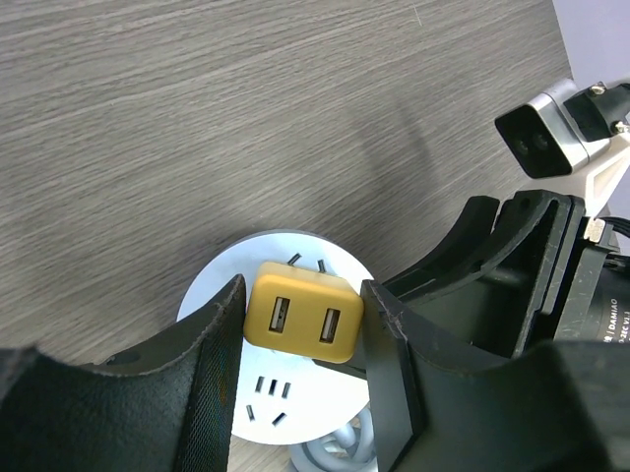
Tell me the distance from the viewpoint to the point at [274, 117]. Report lengths in centimeters. A rough figure will do.
~22cm
I want the one farther from the camera, the point at [400, 242] or the point at [200, 250].
The point at [400, 242]
What distance is the point at [82, 79] from the camera at (centimeters)? A rough figure will do.
~18cm
